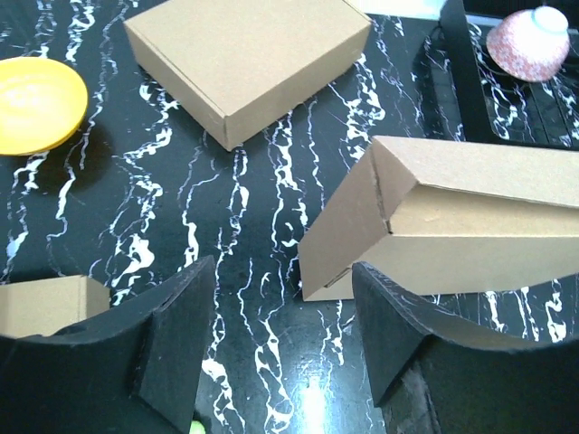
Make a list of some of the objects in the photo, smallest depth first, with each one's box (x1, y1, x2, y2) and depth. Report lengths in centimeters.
1. small cardboard box: [299, 137, 579, 300]; 19.9 cm
2. small cardboard box: [0, 276, 109, 338]; 28.5 cm
3. yellow plate: [0, 57, 88, 156]; 39.4 cm
4. small cardboard box: [125, 0, 371, 151]; 40.8 cm
5. pink floral bowl: [487, 6, 570, 82]; 49.2 cm
6. black dish rack: [439, 0, 579, 151]; 52.5 cm

